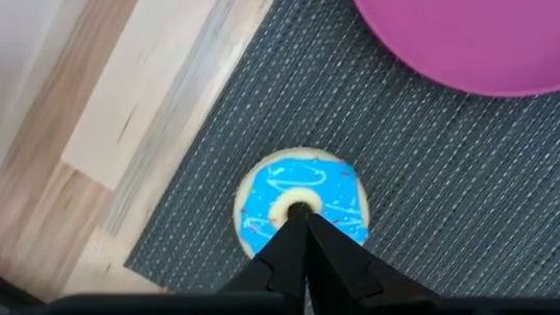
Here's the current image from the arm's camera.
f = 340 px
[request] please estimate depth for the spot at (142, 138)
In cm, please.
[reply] 22.5
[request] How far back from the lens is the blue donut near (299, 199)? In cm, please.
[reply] 19.8
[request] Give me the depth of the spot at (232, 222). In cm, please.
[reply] 23.0
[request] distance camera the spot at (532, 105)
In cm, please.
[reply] 21.1
